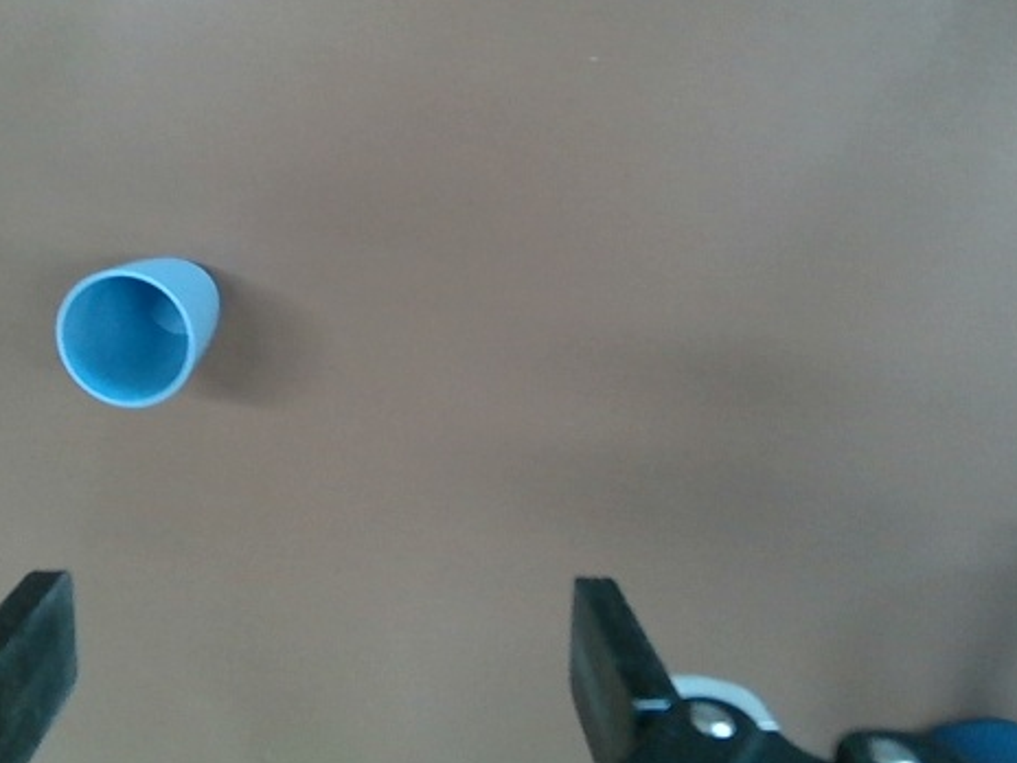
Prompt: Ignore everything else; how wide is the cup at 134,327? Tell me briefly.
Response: Looks like 3 inches.

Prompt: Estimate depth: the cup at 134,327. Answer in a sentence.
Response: It's roughly 22 inches from the lens.

